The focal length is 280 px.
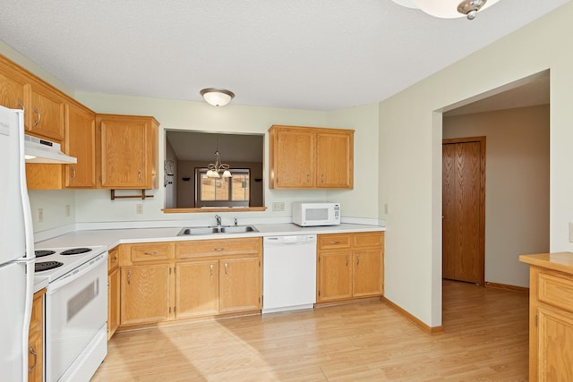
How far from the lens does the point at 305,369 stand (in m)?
2.02

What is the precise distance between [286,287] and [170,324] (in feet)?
3.87

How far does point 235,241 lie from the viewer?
110 inches

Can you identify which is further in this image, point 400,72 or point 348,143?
point 348,143

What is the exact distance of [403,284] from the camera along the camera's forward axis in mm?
2934

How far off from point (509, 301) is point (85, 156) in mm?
4794

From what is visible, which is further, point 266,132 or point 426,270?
point 266,132

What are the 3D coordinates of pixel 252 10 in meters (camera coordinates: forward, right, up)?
(1.63, -0.20, 1.07)

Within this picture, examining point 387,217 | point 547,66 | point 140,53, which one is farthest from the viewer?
point 387,217

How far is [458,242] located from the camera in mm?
3910

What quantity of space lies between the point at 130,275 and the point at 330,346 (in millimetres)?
1893

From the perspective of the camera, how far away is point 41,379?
4.72 ft

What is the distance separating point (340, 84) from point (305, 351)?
247 centimetres

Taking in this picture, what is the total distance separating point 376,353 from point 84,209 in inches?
127

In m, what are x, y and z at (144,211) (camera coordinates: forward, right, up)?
(3.17, -1.63, -0.24)

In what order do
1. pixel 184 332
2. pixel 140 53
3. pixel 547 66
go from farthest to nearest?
pixel 184 332 > pixel 140 53 > pixel 547 66

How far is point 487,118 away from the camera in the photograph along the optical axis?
370 centimetres

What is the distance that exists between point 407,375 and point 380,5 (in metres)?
2.42

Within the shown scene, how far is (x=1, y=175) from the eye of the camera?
1088mm

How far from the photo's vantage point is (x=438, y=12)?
3.58ft

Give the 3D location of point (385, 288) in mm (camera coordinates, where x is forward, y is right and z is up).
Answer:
(3219, 1153, -1137)

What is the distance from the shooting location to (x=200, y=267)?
106 inches

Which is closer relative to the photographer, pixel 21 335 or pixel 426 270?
pixel 21 335
